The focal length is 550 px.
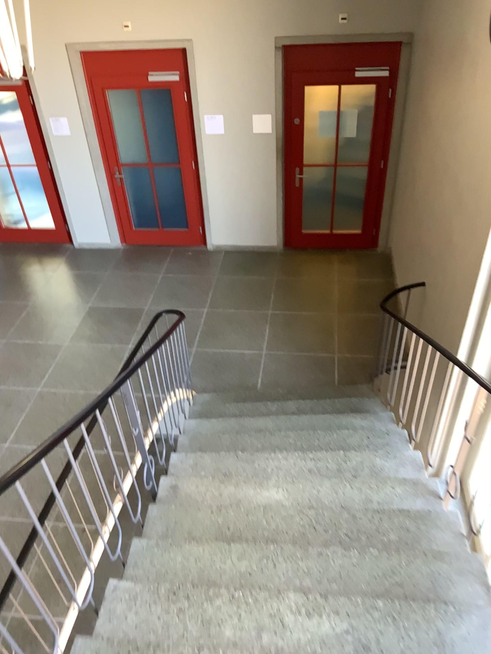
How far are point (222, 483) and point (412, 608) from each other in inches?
53.0

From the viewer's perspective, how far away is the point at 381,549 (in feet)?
8.53

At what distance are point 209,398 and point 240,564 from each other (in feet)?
7.55

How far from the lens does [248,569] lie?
2.43 metres

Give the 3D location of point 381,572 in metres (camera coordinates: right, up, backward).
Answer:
(0.61, -1.12, -2.42)

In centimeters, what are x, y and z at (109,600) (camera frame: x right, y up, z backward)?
(-54, -113, -219)

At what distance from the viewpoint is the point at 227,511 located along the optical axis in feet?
9.63

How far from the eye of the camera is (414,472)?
3.32m

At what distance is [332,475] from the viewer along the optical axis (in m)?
3.28

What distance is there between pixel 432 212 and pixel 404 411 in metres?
1.60

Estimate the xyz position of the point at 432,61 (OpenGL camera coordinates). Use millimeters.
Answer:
(1563, 2156, -4543)

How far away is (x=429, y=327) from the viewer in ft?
13.9

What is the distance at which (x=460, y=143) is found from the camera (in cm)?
362

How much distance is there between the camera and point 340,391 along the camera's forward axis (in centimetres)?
486

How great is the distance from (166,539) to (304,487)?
2.79ft

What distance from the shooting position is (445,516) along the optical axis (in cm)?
285

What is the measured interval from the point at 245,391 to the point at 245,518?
1.98 meters
